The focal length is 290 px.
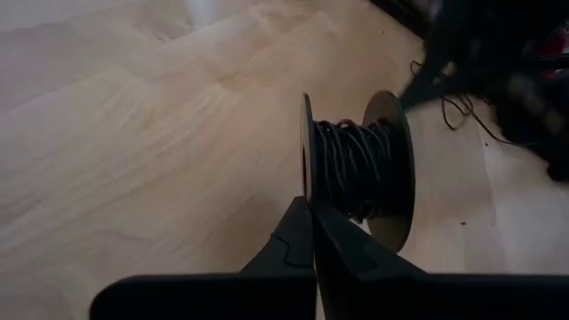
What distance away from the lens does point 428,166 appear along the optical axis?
0.860 ft

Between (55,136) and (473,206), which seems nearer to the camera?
(55,136)

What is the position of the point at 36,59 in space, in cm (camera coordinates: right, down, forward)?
(-12.9, -5.3, 14.7)

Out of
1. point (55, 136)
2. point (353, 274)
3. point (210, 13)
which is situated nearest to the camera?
point (353, 274)

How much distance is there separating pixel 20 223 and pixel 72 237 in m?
0.018

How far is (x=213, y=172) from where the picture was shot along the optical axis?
0.154m

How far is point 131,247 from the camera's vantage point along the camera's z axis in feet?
0.380

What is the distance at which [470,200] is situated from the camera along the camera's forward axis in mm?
260

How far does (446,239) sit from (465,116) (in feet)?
0.791

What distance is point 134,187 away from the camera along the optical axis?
0.131 m

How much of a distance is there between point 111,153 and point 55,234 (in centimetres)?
4.2

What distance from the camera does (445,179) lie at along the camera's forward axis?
26.3 cm

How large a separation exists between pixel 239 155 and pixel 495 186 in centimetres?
28.1

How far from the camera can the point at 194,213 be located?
136mm

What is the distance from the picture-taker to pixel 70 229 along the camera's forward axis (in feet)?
0.361

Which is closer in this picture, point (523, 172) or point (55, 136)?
point (55, 136)

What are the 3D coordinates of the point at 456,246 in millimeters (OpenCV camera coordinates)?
(126, 62, 211)

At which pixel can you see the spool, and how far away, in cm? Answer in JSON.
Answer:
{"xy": [356, 169], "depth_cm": 11.4}
